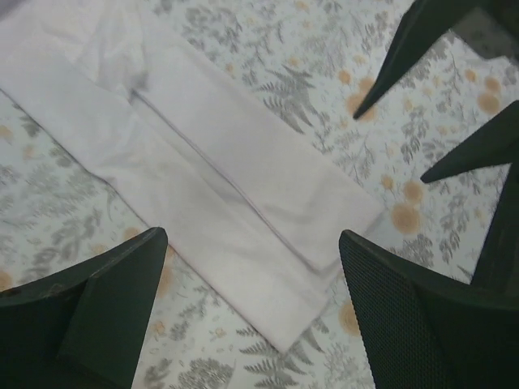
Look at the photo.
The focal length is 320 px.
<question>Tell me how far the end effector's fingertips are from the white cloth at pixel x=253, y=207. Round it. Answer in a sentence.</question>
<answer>The distance separating the white cloth at pixel x=253, y=207 from the fingertips is 25cm.</answer>
